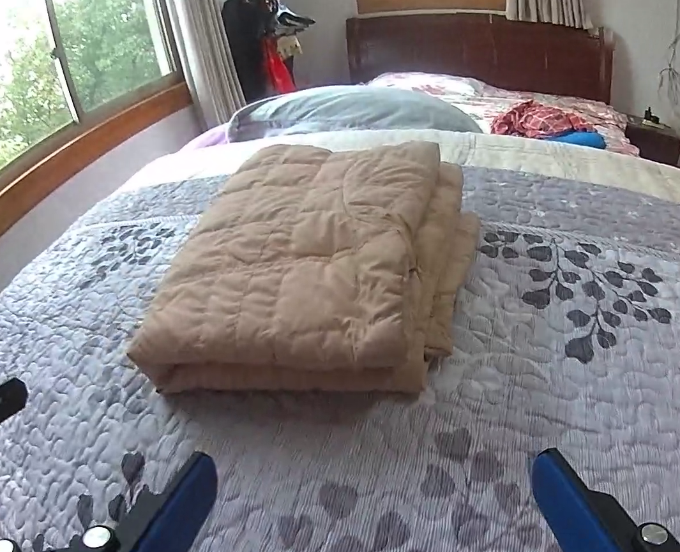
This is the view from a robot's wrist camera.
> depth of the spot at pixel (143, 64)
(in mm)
1724 millimeters
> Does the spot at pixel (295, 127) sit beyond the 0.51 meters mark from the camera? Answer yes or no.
yes
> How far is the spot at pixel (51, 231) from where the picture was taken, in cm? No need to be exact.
130 centimeters
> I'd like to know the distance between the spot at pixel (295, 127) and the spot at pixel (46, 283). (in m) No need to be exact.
0.82 meters
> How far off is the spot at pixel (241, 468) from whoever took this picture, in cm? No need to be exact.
23 centimeters
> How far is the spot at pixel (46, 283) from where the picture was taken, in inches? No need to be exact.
22 inches
